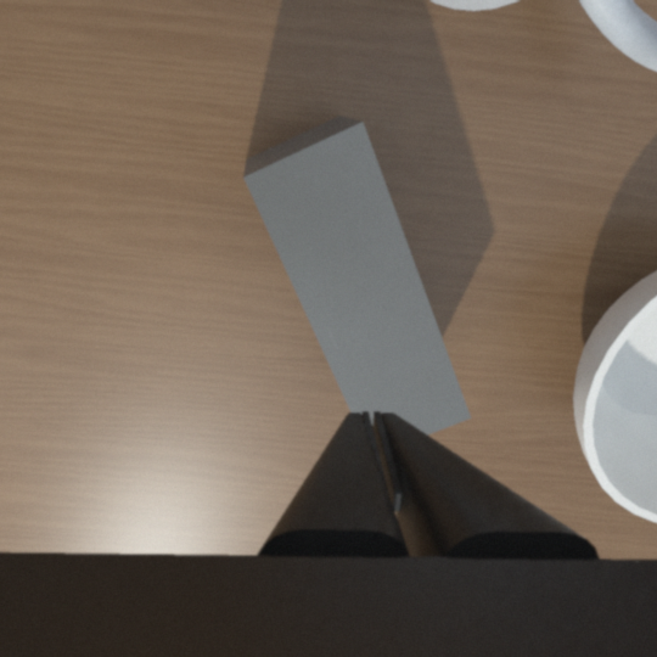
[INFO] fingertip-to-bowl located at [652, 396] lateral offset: Right: 132 millimetres
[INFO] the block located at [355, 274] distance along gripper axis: 62 millimetres
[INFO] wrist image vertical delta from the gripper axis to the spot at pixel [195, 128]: Up: 45 millimetres
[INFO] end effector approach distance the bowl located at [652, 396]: 106 millimetres
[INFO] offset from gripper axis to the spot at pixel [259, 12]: Left: 25 millimetres; up: 79 millimetres
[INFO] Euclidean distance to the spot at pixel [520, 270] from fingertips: 130 millimetres
